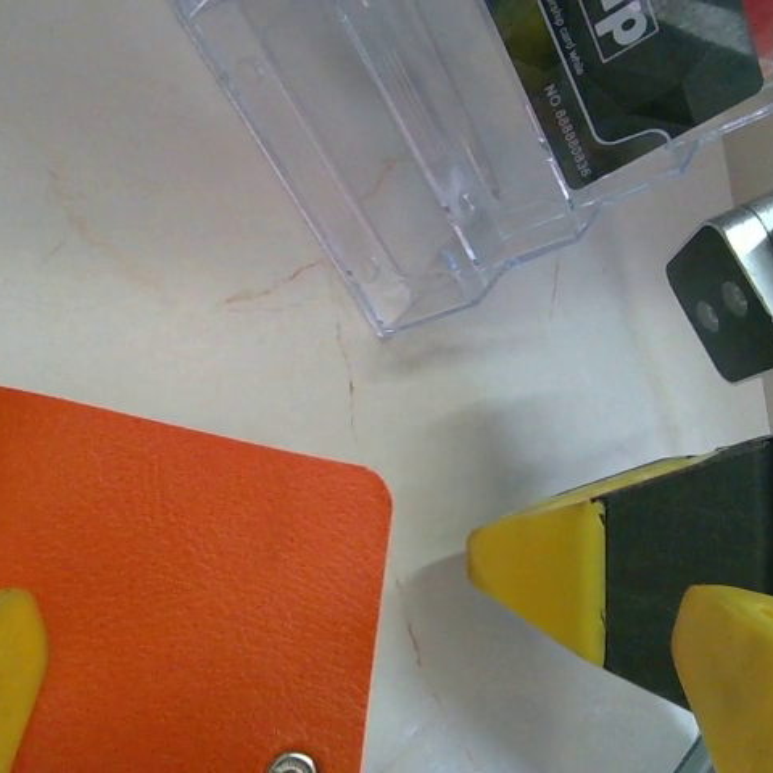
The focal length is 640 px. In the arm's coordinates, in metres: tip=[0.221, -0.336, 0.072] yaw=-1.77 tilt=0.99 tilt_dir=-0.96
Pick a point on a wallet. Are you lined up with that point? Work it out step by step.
Wallet: at (152, 554)
Spot straight below the gripper: (281, 610)
Error right in the image ≈ -0.018 m
Error up in the image ≈ 0.010 m
Image right, in the arm's axes = (cos(yaw), sin(yaw)) = (cos(-1.77), sin(-1.77)) = (-0.198, -0.980)
Image up, in the arm's axes = (-sin(yaw), cos(yaw)) = (0.980, -0.198)
Move = error right * image right + error up * image up = -0.018 * (-0.198, -0.980) + 0.010 * (0.980, -0.198) = (0.013, 0.016) m
New position = tip + move = (0.221, -0.336) + (0.013, 0.016) = (0.234, -0.320) m
Length of the move = sqrt(0.013^2 + 0.016^2) = 0.021 m
Lined up (within 0.02 m)? 0.021 >= 0.02, so no
